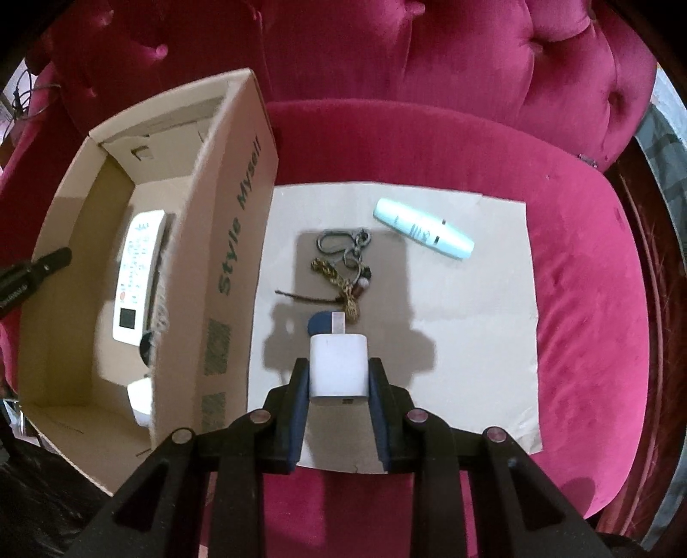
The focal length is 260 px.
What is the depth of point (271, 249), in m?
0.22
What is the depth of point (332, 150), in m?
0.25
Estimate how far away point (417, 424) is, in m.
0.07
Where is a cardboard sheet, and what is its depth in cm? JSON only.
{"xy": [472, 344], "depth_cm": 19.5}
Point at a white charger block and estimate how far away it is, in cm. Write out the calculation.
Position in the image: (339, 367)
Opposite edges: (309, 365), (368, 366)
Size in the image = sqrt((368 - 309)^2 + (366 - 365)^2) = 59 px
Real size: about 2.5 cm
Distance from the camera = focal length * real size / size in the image = 260 * 2.5 / 59 = 11.0 cm
